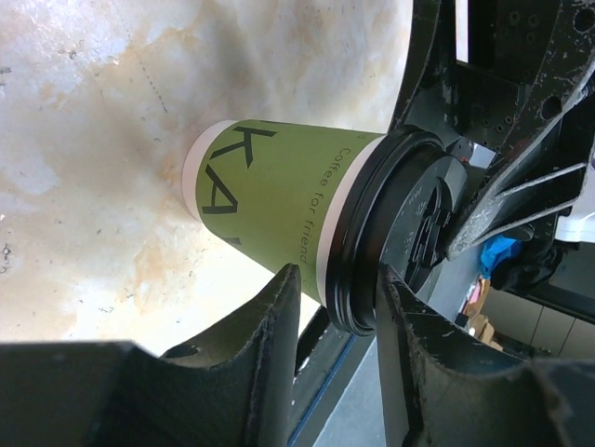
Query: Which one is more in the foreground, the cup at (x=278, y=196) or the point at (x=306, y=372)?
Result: the cup at (x=278, y=196)
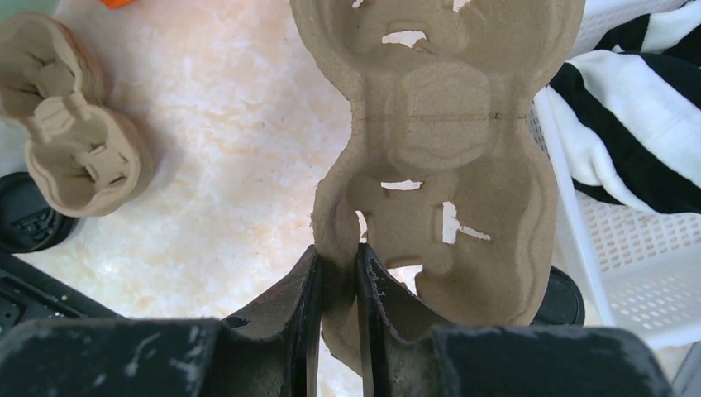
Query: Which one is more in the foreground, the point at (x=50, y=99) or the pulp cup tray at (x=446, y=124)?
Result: the pulp cup tray at (x=446, y=124)
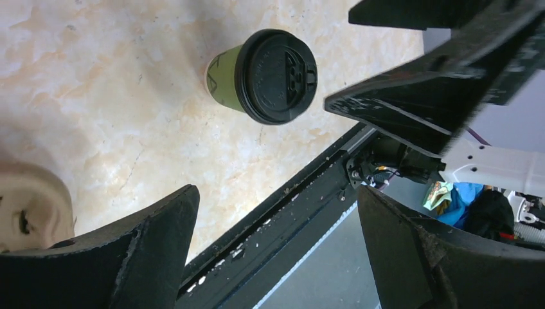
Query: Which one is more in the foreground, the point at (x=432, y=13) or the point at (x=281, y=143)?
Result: the point at (x=432, y=13)
